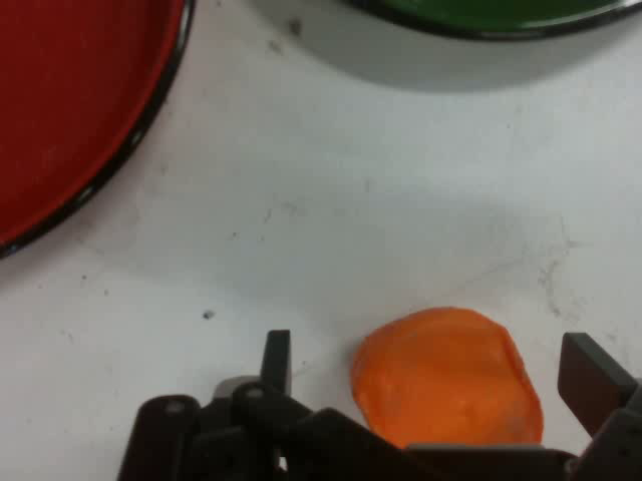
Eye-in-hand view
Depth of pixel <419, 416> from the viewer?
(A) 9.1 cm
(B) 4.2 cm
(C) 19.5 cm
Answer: C
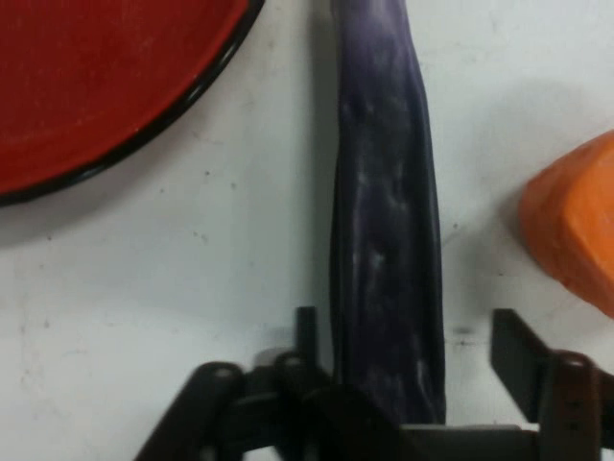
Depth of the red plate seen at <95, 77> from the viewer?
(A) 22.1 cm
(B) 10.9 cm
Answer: A
